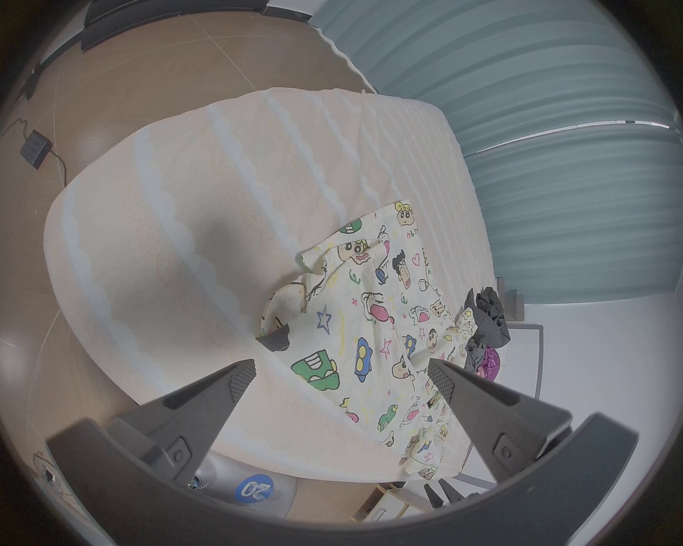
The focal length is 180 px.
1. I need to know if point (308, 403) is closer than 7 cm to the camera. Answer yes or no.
no
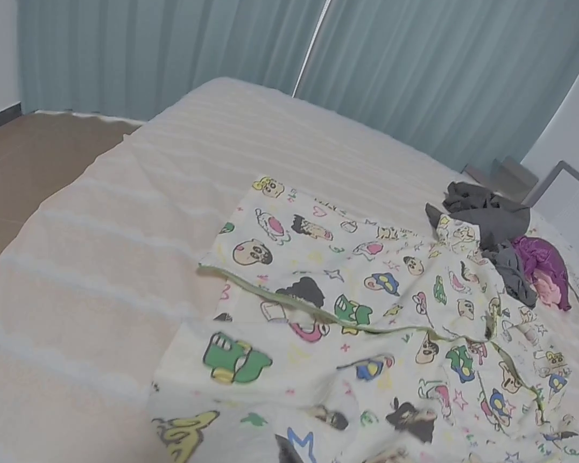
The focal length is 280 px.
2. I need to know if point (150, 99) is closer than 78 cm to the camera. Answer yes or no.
no
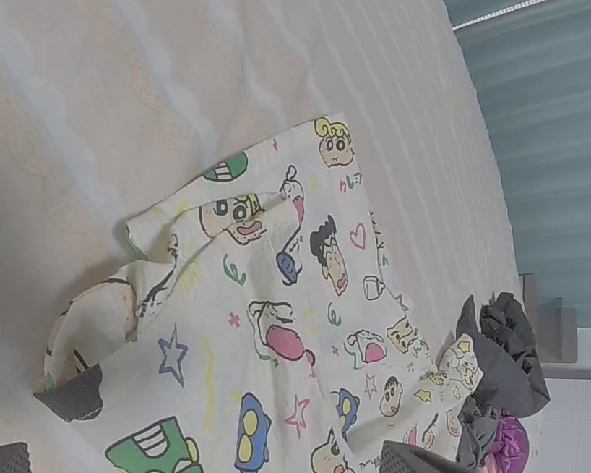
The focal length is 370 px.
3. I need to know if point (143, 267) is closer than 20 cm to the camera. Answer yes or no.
yes
